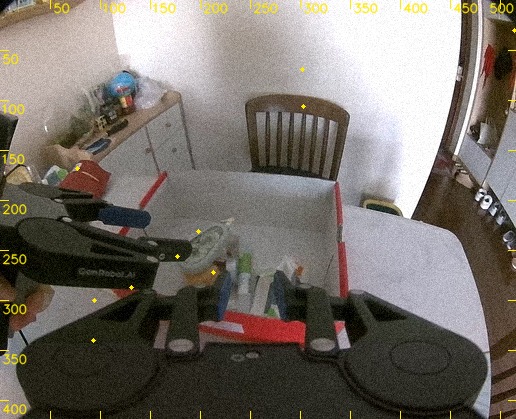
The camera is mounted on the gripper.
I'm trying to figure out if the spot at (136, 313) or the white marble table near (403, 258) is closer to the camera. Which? The spot at (136, 313).
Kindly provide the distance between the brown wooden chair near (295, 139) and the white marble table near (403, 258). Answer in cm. 83.0 centimetres.
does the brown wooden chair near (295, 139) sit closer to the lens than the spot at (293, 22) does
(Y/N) N.
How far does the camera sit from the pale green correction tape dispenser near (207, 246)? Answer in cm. 30.7 centimetres.
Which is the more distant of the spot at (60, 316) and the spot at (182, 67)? The spot at (182, 67).
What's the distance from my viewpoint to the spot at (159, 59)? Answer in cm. 90.3 centimetres.
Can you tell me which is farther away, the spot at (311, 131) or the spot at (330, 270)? The spot at (311, 131).
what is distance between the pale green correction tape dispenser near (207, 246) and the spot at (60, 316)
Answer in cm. 30.2 centimetres.
